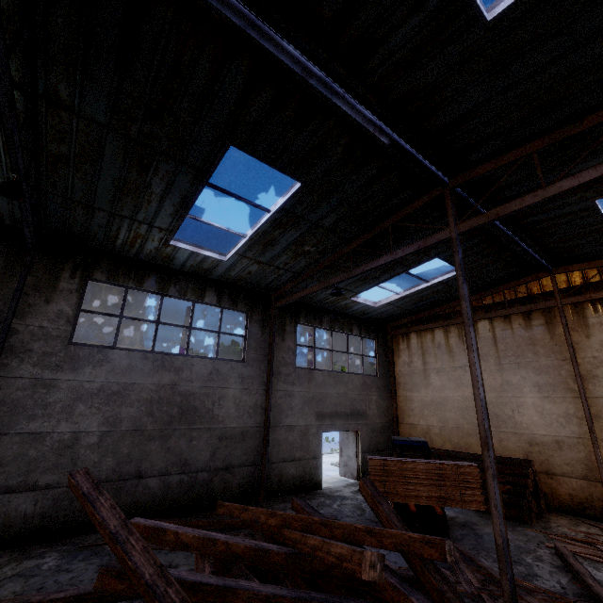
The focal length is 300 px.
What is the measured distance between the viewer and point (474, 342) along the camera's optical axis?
20.5 ft

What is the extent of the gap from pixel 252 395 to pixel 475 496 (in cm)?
756

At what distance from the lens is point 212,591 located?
3584mm

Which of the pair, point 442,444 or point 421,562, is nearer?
point 421,562

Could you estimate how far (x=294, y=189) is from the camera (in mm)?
7582

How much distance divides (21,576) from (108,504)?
430 centimetres

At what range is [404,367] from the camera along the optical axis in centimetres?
1652

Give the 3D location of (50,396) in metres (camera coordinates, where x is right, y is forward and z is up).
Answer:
(-6.72, 8.07, -2.53)

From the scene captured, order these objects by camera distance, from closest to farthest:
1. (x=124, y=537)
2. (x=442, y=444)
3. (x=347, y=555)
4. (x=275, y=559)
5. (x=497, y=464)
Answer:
(x=347, y=555)
(x=124, y=537)
(x=275, y=559)
(x=497, y=464)
(x=442, y=444)

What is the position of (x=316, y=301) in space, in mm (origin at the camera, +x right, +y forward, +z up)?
(688, 14211, 22)

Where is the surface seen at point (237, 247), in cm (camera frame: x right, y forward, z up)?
(-207, 984, 177)

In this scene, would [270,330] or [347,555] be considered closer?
[347,555]

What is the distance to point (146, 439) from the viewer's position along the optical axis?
30.1ft

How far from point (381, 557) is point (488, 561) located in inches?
250

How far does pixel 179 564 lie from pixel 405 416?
486 inches

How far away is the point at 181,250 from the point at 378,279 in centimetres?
754

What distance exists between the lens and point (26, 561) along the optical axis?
6562 mm

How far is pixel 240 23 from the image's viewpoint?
425 cm

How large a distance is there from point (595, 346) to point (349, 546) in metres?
12.3

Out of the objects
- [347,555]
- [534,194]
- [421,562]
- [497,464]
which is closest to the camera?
[347,555]

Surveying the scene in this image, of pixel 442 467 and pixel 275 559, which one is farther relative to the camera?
pixel 442 467

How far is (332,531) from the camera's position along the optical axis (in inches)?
194

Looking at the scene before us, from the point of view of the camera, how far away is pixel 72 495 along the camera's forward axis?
7883 millimetres
